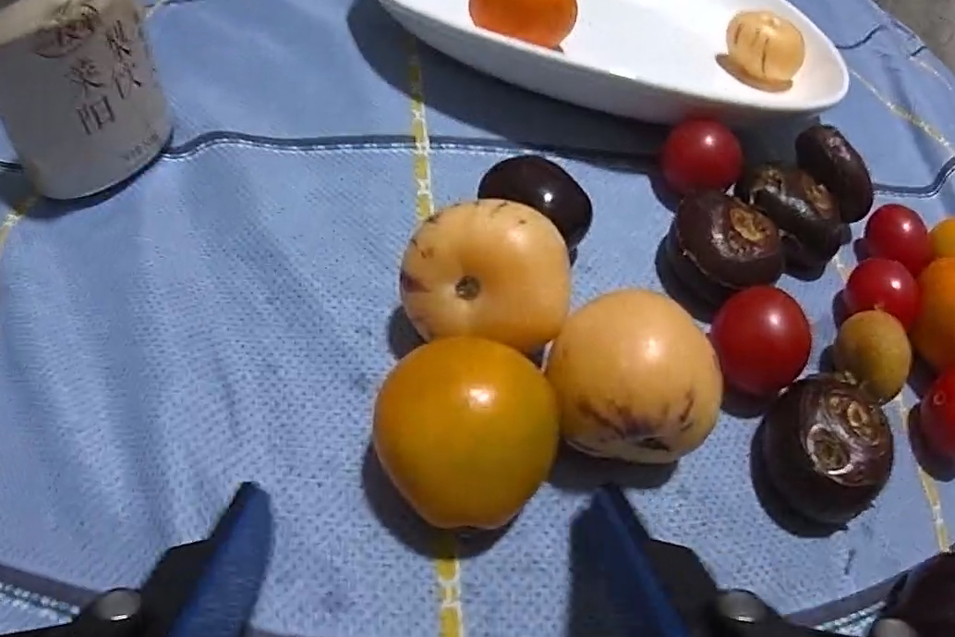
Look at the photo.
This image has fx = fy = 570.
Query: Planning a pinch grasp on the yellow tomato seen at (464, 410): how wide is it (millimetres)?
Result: 37 mm
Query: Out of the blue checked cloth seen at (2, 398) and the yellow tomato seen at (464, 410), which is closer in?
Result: the yellow tomato
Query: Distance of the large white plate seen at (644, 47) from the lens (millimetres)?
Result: 238 mm
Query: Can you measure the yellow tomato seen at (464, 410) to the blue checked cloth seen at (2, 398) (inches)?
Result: 5.4 in
